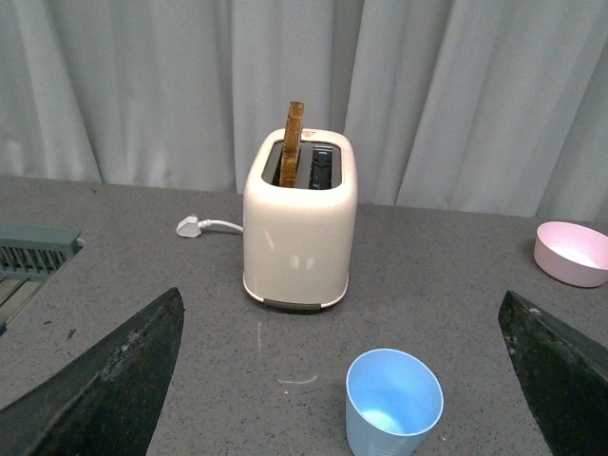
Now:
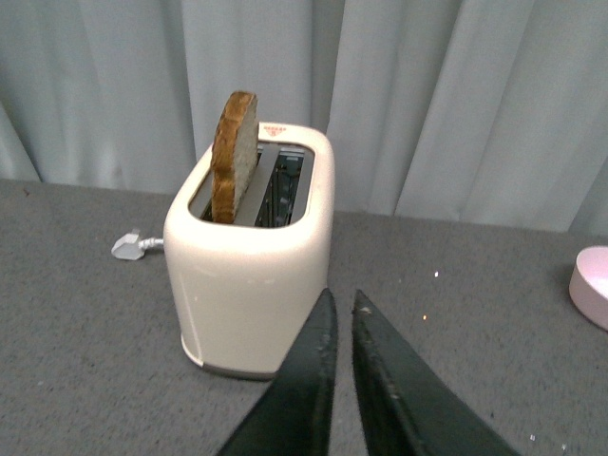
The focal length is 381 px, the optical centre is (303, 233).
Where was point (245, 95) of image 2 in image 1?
[300, 103]
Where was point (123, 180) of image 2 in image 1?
[172, 180]
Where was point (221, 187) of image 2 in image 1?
[288, 163]
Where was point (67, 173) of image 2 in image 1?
[125, 175]
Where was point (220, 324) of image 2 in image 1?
[282, 263]
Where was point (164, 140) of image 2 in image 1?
[210, 146]
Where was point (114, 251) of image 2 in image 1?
[178, 229]
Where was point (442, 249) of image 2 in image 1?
[435, 229]
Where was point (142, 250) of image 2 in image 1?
[200, 229]
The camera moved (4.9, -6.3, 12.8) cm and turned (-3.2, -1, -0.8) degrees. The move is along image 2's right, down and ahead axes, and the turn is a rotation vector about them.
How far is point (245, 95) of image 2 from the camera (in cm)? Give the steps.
In image 1: (300, 103)
Lens distortion: small
With the camera's turn undone = (300, 103) rotated by (3.2, 1, 0.8) degrees = (309, 79)
Disparity in x = 309 − 245 = 64 px
Pixels from centre = 309 − 303 = 6 px
Depth = (focal length × move right − pixels from centre × move ahead) / disparity = (381 × 4.9 − 6 × 12.8) / 64 = (1866.9 − 76.8) / 64 = 1790.1 / 64 = 28.0 cm
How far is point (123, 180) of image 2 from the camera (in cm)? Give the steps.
In image 1: (172, 180)
Lens distortion: small
With the camera's turn undone = (172, 180) rotated by (3.2, 1, 0.8) degrees = (179, 157)
Disparity in x = 179 − 123 = 56 px
Pixels from centre = 179 − 303 = -124 px
Depth = (focal length × move right − pixels from centre × move ahead) / disparity = (381 × 4.9 − (-124) × 12.8) / 56 = (1866.9 − (-1587.2)) / 56 = 3454.1 / 56 = 61.7 cm
